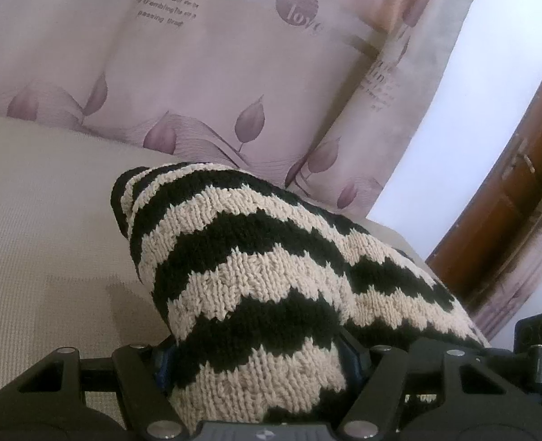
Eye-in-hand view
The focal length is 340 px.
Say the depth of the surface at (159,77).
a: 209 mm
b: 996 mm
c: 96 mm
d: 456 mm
d
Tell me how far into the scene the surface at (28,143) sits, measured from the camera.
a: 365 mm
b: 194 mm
a
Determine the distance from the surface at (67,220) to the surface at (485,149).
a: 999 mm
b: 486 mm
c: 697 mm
a
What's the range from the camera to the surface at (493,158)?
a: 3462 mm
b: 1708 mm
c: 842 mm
c
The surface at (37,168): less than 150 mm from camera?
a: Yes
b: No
b
